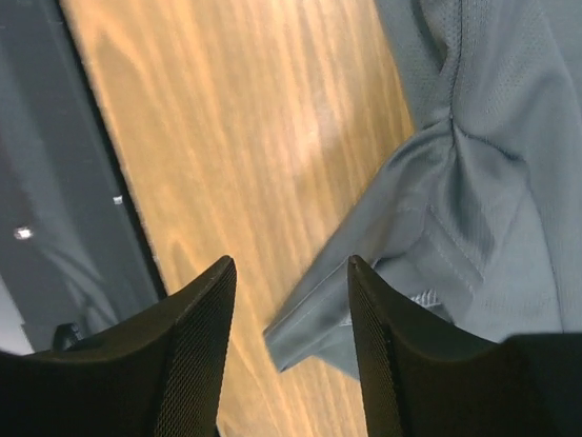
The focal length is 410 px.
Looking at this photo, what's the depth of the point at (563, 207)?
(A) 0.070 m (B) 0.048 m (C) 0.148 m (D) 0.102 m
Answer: (C) 0.148 m
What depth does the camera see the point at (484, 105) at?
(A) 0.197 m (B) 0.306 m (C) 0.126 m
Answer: (C) 0.126 m
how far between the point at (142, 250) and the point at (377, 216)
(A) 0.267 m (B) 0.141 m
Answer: (B) 0.141 m
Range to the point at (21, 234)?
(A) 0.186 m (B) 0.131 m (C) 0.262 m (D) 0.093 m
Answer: (C) 0.262 m
